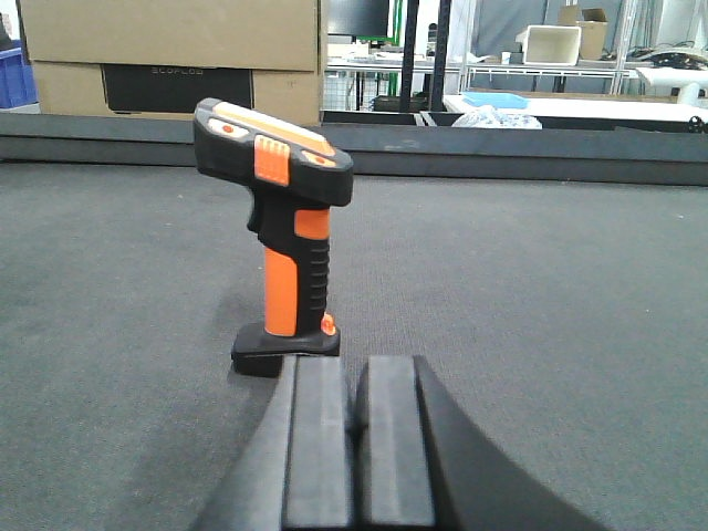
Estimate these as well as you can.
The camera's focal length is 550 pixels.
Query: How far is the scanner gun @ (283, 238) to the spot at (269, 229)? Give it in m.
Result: 0.011 metres.
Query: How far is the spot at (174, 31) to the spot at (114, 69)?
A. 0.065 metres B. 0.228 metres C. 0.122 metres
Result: C
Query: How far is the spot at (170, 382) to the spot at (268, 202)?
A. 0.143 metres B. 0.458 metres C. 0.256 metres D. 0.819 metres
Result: A
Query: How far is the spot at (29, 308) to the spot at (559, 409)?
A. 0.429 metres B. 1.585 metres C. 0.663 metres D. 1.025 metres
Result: A
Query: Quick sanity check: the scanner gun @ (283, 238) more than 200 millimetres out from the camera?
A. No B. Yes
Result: B
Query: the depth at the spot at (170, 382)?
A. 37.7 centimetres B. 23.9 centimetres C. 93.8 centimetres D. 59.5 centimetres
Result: A
